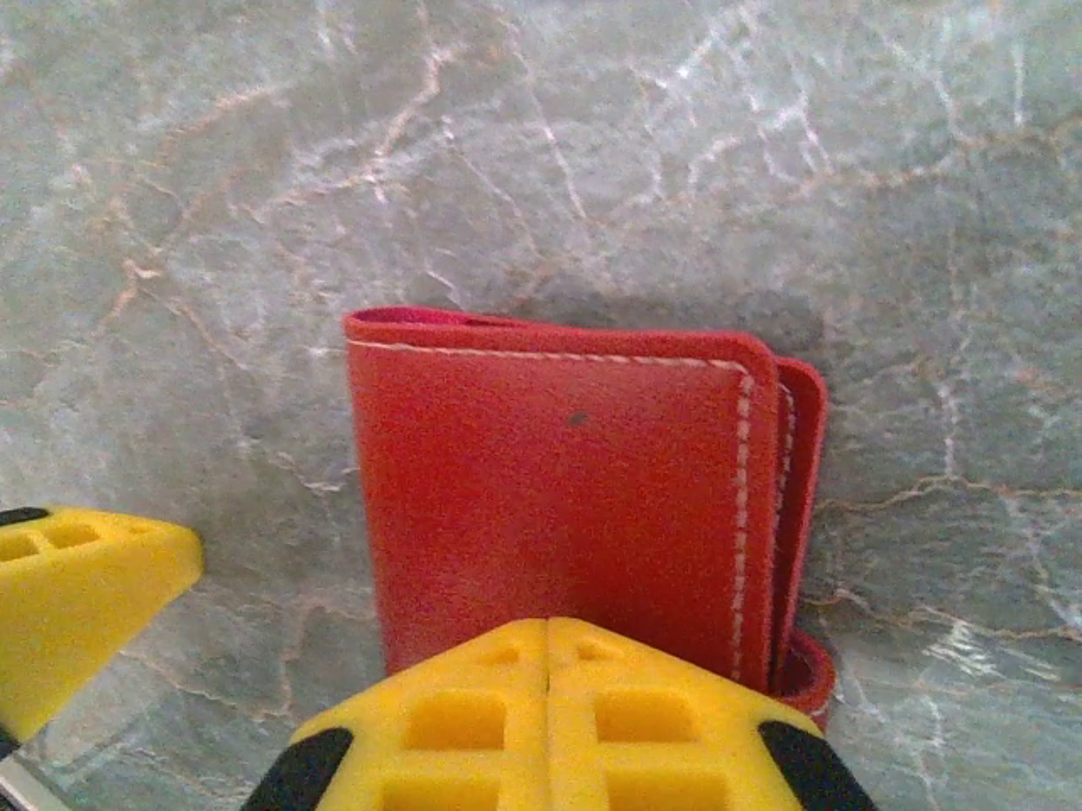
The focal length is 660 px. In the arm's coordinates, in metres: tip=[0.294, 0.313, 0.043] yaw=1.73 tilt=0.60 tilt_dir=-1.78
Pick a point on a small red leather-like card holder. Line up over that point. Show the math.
Small red leather-like card holder: pixel (606, 477)
Where the gripper would land: (624, 577)
Offset right in the image ~ 0.005 m, ignoring height (the point only appears left of the landing spot because of the viewpoint)
Offset up in the image ~ 0.026 m
Image right, in the arm's axes = (cos(yaw), sin(yaw)) = (cos(1.73), sin(1.73)) = (-0.159, 0.987)
Image up, in the arm's axes = (-sin(yaw), cos(yaw)) = (-0.987, -0.159)
Move = offset right * image right + offset up * image up = 0.005 * (-0.159, 0.987) + 0.026 * (-0.987, -0.159) = (-0.026, 0.001) m
Target = tip + move = (0.294, 0.313) + (-0.026, 0.001) = (0.268, 0.314) m
Distance to move = sqrt((-0.026)**2 + 0.001**2) = 0.026 m
Lined up to begin with (within 0.02 m)? 0.026 >= 0.02, so no
